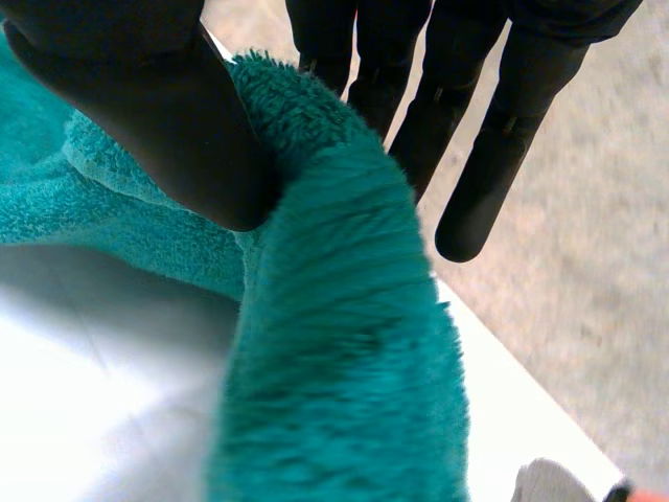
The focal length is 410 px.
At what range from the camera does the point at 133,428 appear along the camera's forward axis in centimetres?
21.7

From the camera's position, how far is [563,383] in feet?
1.981

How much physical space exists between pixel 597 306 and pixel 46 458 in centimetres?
63.2

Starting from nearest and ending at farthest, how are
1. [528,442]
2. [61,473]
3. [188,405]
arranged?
1. [61,473]
2. [188,405]
3. [528,442]

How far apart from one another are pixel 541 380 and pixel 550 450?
0.145 m

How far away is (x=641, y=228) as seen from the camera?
533 millimetres

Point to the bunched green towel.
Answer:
(345, 346)

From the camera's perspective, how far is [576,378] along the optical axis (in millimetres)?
594

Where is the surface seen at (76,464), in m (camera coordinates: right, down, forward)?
(-0.120, 0.103, 0.193)

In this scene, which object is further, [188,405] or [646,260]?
[646,260]

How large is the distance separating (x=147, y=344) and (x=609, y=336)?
0.593 m

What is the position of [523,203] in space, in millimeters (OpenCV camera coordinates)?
(284, -65, 606)

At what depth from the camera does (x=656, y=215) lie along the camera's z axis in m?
0.522

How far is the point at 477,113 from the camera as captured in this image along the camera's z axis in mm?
617

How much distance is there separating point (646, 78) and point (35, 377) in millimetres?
682

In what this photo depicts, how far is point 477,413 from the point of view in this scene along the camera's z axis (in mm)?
444

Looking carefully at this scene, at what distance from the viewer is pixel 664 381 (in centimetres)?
53.9

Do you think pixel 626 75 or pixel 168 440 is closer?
pixel 168 440
